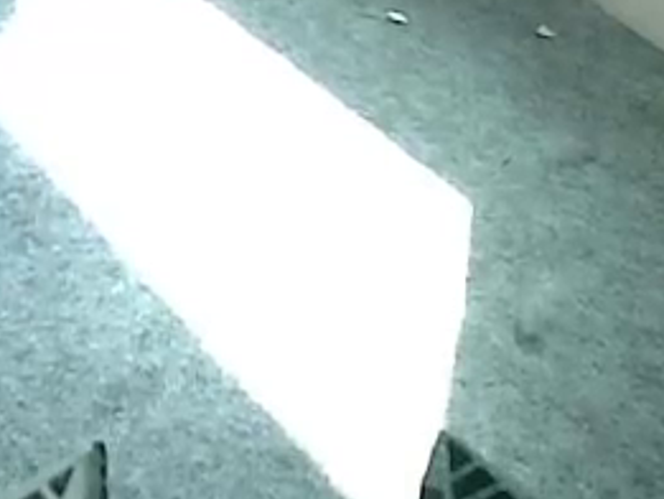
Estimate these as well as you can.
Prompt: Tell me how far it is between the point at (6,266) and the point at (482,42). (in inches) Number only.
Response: 10.3

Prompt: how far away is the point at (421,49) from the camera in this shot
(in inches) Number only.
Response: 19.3

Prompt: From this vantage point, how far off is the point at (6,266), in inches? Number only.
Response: 12.7

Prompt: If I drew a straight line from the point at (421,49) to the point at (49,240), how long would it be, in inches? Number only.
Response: 8.4

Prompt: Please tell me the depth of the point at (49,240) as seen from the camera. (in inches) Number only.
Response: 13.2

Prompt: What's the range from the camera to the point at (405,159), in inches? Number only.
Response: 16.4

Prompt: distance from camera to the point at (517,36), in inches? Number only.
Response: 20.4

